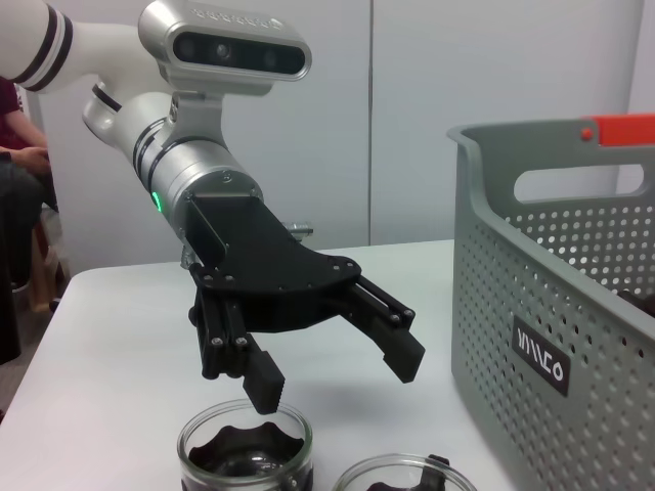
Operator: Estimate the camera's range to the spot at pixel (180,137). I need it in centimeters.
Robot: I'd estimate 41.4 cm.
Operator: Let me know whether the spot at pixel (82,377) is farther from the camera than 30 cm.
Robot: Yes
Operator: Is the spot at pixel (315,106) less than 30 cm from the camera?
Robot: No
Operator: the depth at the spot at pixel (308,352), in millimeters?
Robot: The spot at pixel (308,352) sits about 520 mm away.
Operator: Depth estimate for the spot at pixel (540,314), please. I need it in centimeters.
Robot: I'd say 31.4 cm.
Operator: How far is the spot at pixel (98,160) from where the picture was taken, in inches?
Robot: It's roughly 29.2 in from the lens.
